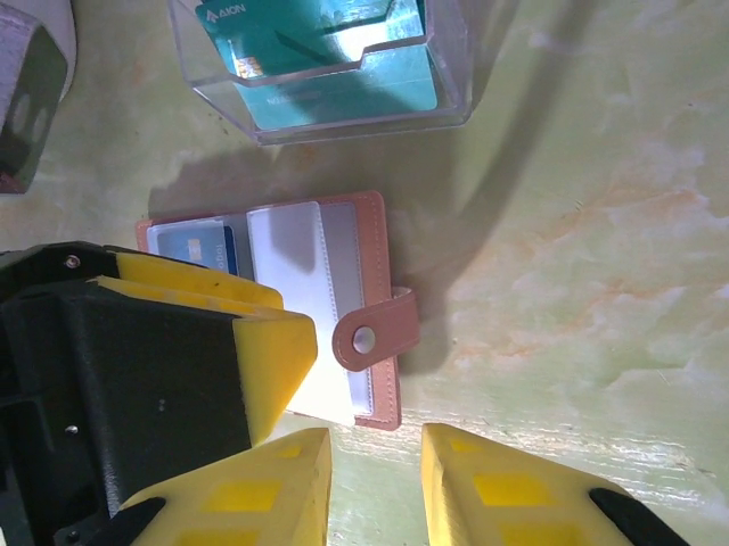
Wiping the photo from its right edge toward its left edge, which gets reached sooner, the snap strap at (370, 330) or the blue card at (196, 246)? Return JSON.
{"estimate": "the snap strap"}
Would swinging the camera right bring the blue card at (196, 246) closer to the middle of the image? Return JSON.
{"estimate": "no"}
